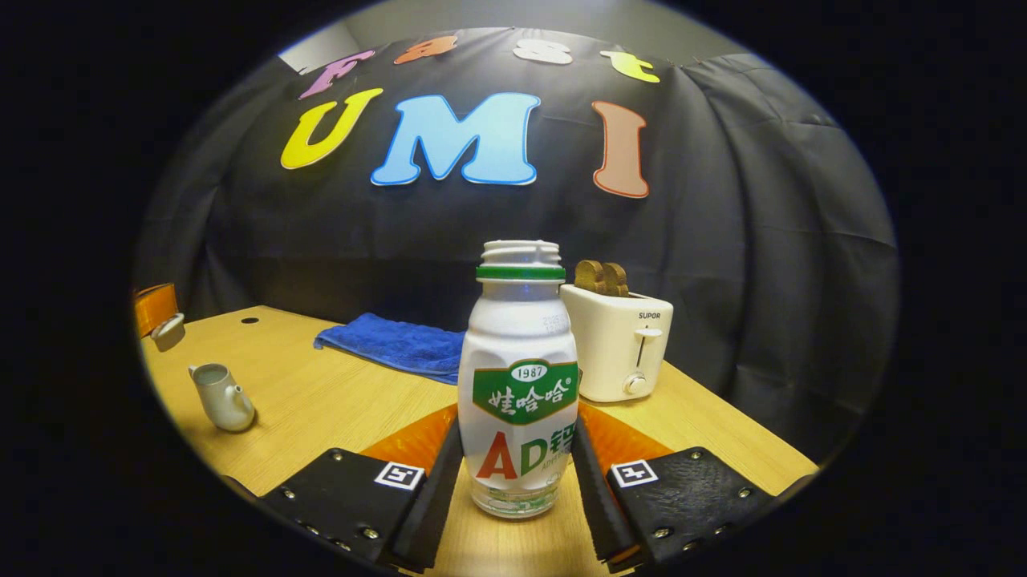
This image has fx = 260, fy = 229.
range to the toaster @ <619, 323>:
29 centimetres
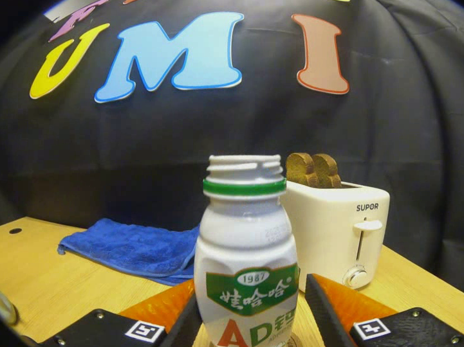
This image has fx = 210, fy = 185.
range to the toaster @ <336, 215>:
21 centimetres
